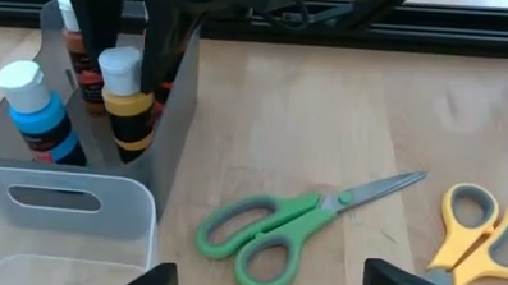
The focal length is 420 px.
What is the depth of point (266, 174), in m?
0.341
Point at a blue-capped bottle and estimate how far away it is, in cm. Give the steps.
Position in the image: (37, 110)
Endpoints: (19, 130), (63, 105)
Apparent size = √((63 - 19)² + (130 - 105)²) = 51 px
Physical size ≈ 3.3 cm
Distance from the camera = focal length × physical size / apparent size = 420 × 3.3 / 51 = 27.2 cm
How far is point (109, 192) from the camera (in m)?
0.240
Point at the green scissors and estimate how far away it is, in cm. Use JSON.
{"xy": [307, 211], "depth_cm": 30.6}
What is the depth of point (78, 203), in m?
0.257
